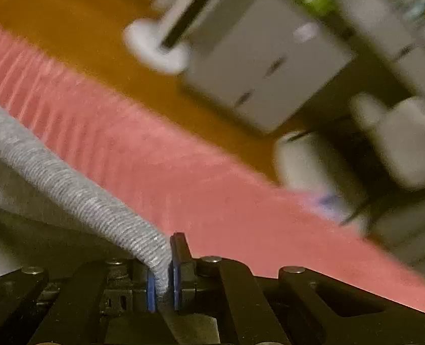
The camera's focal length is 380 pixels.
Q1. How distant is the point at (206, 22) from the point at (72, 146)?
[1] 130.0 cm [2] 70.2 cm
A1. [1]

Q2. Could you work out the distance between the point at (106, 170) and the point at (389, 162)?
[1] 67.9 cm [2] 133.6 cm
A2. [2]

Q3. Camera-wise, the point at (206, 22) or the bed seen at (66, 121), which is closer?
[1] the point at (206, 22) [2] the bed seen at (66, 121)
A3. [2]

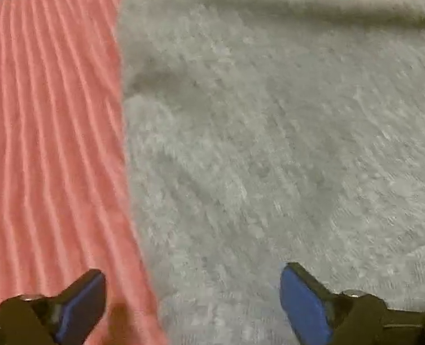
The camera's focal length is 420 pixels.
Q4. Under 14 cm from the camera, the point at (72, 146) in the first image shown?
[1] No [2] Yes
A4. [1]

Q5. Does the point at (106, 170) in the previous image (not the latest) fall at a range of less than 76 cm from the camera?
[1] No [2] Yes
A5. [2]

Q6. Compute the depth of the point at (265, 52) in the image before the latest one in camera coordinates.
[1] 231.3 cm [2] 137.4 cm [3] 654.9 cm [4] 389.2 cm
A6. [2]

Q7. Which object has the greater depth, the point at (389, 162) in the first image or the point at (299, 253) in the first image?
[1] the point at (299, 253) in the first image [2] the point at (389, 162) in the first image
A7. [2]

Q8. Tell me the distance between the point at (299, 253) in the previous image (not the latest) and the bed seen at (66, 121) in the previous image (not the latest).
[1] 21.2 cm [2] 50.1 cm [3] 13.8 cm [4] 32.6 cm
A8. [4]

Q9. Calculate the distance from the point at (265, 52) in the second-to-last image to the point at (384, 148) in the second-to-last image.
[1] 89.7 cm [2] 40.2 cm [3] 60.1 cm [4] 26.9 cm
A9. [3]

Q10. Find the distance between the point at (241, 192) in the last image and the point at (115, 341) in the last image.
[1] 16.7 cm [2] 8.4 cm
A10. [2]

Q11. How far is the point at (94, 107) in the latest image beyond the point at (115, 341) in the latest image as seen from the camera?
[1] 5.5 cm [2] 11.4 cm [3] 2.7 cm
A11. [2]

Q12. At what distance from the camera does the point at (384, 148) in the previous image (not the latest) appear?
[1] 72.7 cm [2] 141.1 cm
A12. [2]

